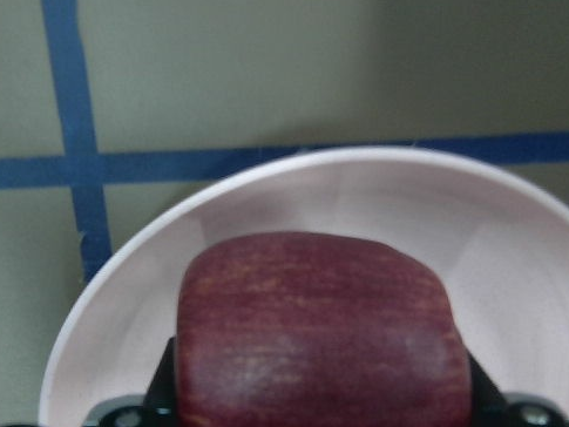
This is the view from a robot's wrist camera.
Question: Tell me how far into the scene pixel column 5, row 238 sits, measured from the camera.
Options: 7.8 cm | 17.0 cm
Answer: 17.0 cm

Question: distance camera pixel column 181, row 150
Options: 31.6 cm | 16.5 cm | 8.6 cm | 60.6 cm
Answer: 16.5 cm

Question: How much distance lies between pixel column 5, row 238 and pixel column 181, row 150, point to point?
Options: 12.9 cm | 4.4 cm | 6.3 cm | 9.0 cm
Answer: 6.3 cm

